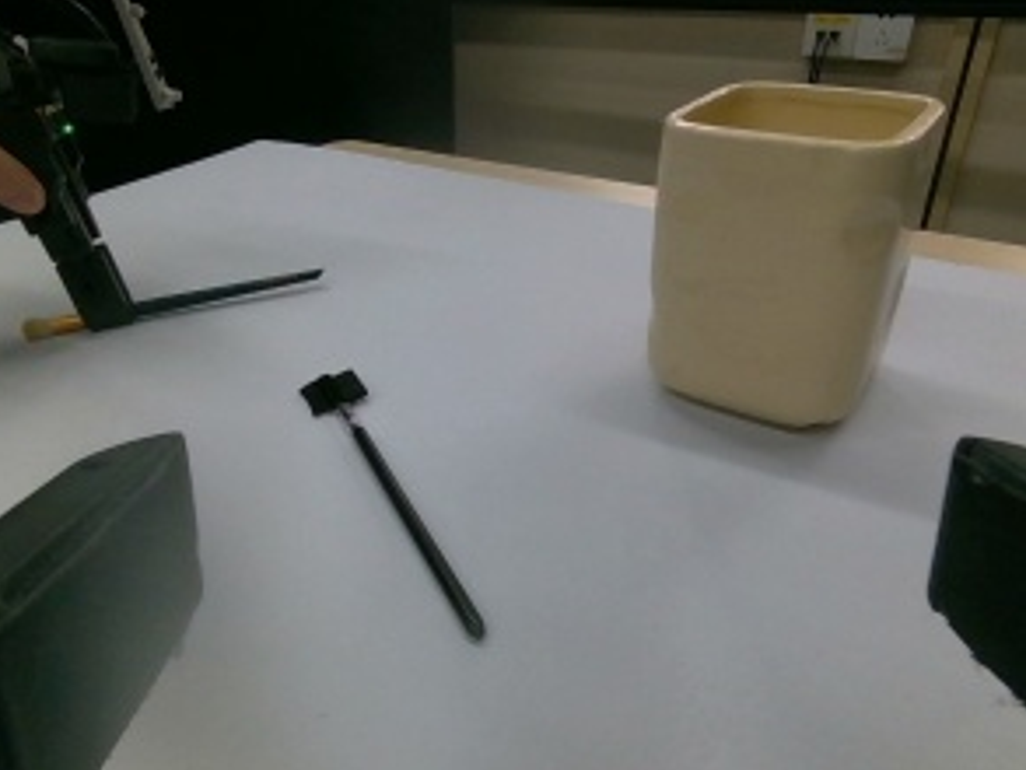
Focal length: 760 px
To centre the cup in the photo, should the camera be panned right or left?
Right.
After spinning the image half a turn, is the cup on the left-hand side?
Yes.
